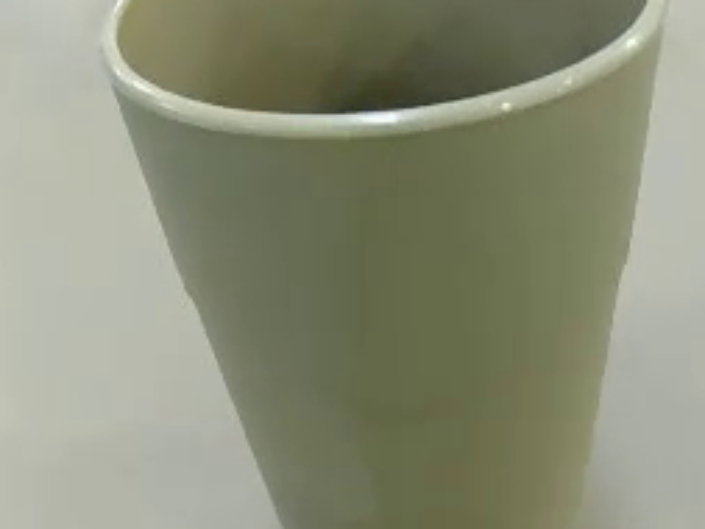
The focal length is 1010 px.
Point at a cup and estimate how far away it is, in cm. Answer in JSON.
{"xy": [377, 187], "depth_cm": 12.3}
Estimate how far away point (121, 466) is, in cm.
28.7
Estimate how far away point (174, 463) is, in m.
0.29
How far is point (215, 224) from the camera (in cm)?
13.4
